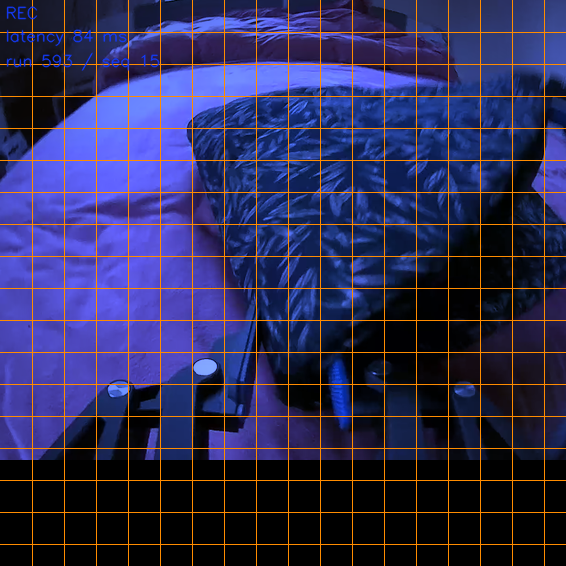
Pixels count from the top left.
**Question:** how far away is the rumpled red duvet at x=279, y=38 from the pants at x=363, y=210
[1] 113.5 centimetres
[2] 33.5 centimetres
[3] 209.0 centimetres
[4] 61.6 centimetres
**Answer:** [1] 113.5 centimetres

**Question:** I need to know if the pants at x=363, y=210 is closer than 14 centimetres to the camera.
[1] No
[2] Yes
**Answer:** [2] Yes

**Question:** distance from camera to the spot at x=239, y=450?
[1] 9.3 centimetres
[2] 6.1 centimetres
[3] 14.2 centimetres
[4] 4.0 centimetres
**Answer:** [1] 9.3 centimetres

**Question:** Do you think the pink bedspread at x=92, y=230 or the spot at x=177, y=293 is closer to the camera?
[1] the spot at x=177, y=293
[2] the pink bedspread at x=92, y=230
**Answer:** [1] the spot at x=177, y=293

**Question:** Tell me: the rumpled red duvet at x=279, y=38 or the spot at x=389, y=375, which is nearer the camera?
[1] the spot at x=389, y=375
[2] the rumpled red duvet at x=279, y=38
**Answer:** [1] the spot at x=389, y=375

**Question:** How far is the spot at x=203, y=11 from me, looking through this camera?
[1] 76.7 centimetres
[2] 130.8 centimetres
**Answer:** [2] 130.8 centimetres

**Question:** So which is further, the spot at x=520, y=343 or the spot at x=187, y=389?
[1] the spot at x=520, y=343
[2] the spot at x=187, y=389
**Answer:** [1] the spot at x=520, y=343

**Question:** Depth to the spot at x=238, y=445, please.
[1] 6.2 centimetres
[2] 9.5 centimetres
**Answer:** [2] 9.5 centimetres

